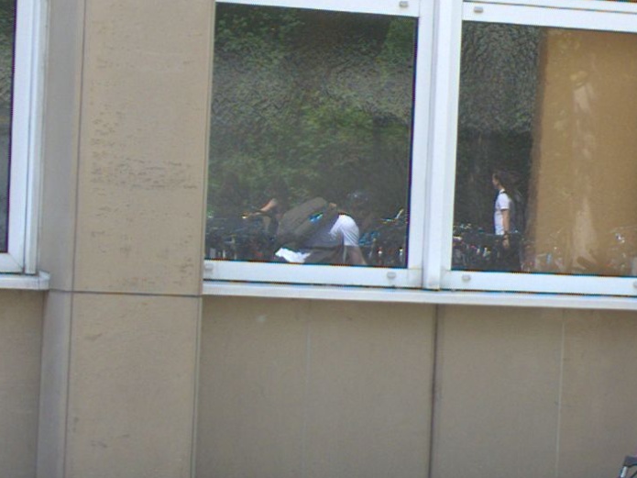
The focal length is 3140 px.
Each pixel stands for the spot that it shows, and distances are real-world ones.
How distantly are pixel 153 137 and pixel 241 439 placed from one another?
1394 mm

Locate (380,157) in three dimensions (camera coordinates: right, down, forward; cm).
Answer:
(29, -38, 1457)

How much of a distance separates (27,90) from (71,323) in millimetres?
1023

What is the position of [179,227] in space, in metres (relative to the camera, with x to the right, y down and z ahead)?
(-0.55, -0.04, 12.55)

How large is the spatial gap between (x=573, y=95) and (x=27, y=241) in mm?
2616

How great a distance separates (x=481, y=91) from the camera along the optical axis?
44.4 ft

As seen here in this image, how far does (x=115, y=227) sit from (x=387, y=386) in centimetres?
151

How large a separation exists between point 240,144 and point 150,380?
45.9 inches

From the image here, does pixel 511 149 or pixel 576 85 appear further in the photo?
pixel 511 149

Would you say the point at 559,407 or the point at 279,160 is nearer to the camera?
the point at 559,407

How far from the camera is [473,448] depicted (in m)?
13.4

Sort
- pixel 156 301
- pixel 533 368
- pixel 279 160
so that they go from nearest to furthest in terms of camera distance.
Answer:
pixel 156 301, pixel 533 368, pixel 279 160

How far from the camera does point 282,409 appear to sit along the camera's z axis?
13092mm

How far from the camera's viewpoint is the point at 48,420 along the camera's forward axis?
41.8ft

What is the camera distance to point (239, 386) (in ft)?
42.8

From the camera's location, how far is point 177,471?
41.2 feet

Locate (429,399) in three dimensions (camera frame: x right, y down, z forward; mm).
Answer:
(470, 678, 13314)

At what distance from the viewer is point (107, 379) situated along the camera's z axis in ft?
40.8

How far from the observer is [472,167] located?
13511 millimetres

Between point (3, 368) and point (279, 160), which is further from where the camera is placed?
point (279, 160)

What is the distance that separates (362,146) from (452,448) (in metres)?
1.74

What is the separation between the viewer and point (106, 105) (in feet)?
40.7

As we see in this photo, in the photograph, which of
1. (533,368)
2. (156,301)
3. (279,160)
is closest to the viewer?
(156,301)
